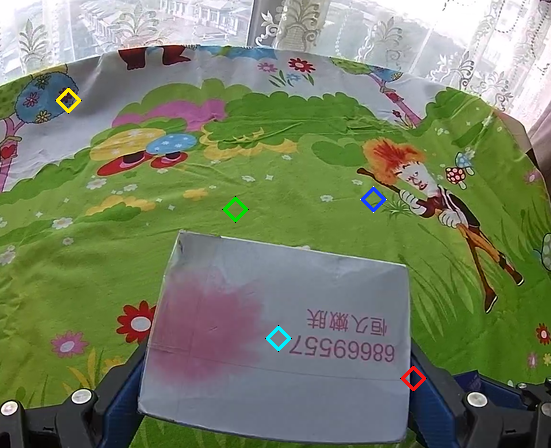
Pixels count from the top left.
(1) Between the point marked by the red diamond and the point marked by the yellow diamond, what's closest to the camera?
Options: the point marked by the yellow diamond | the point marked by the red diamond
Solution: the point marked by the red diamond
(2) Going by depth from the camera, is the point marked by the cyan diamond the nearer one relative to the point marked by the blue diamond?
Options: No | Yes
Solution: Yes
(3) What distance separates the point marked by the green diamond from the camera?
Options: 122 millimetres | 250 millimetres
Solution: 250 millimetres
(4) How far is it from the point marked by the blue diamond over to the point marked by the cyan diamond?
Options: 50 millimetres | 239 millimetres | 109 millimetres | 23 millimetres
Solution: 239 millimetres
